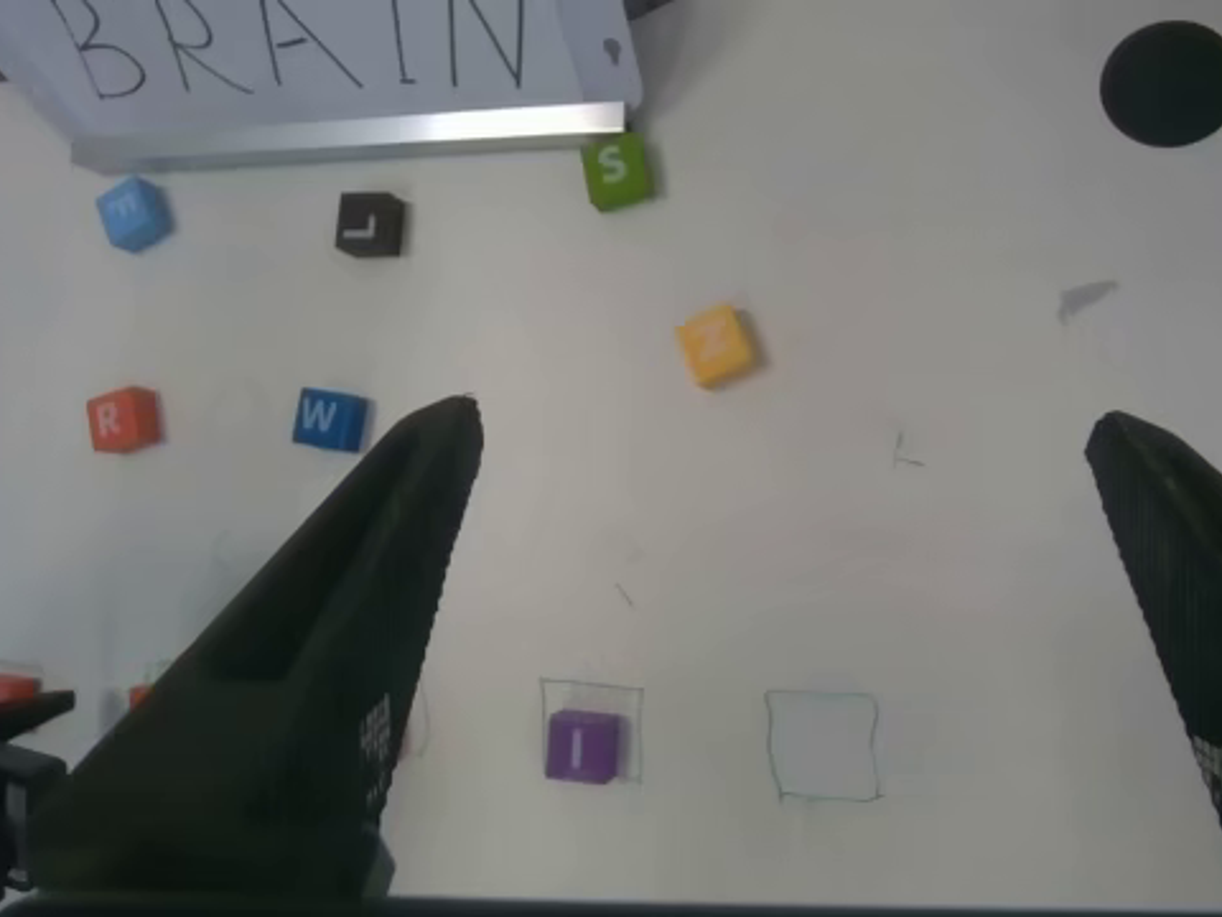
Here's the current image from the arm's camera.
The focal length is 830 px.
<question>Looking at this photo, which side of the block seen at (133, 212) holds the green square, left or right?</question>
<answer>right</answer>
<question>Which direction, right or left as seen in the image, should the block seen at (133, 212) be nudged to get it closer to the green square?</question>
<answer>right</answer>
